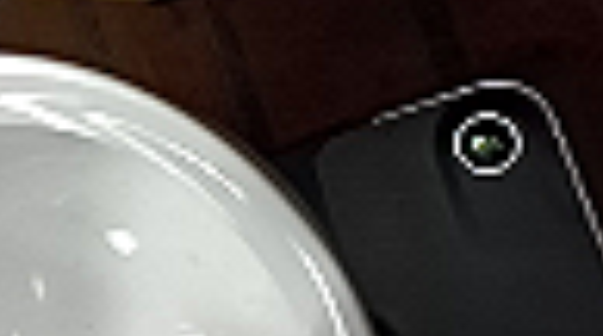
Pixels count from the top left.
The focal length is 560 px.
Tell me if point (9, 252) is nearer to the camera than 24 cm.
yep

